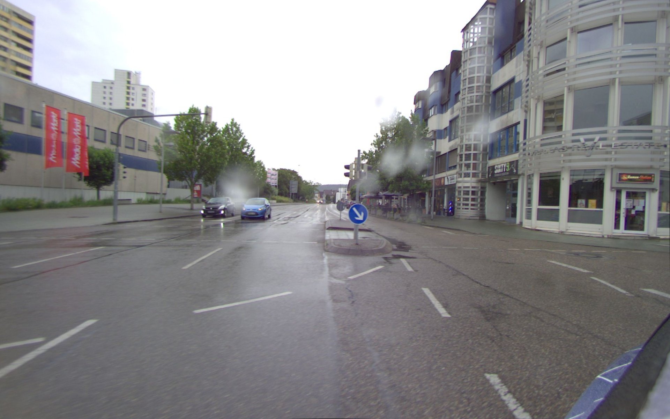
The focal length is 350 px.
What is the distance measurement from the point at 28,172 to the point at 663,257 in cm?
4503

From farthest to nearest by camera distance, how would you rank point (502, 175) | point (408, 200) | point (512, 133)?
1. point (408, 200)
2. point (512, 133)
3. point (502, 175)

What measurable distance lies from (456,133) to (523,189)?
15155mm

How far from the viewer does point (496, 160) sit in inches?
1090

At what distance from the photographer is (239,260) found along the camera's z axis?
8.18 meters

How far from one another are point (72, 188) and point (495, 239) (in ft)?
138

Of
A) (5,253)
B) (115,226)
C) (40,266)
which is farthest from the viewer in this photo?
(115,226)

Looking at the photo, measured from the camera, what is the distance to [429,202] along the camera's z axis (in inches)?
1819

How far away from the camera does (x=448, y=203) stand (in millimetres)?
38769

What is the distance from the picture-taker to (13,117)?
31.7 m

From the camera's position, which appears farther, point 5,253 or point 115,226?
point 115,226

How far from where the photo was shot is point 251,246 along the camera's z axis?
10.6m

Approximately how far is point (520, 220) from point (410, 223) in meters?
7.63

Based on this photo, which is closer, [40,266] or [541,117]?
[40,266]

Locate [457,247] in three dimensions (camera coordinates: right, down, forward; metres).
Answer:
(4.27, 1.34, 11.63)

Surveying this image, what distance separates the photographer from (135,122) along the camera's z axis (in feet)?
153

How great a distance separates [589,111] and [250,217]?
2229 centimetres

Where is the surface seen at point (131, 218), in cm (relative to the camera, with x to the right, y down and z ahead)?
(-1203, 77, 2092)

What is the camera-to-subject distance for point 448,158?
127 feet

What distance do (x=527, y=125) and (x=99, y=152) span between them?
39.0 m

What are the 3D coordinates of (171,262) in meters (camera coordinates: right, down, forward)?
(-3.57, 1.24, 7.77)

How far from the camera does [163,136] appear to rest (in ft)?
88.1

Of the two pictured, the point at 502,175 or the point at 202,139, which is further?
the point at 202,139
